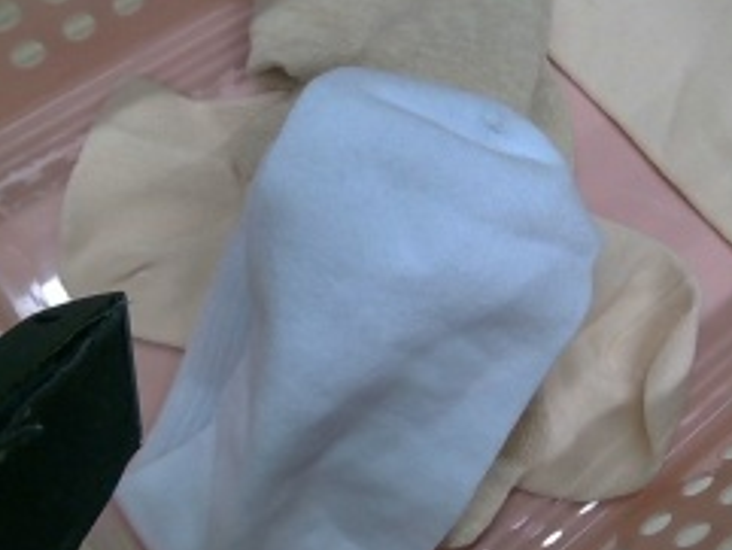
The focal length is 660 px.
camera to point <599, 335> distance pls
Measure in mm. 186
camera to point <393, 62> distance pls
Measure in mm. 177
camera to point <244, 183> distance pls
Measure in mm. 188
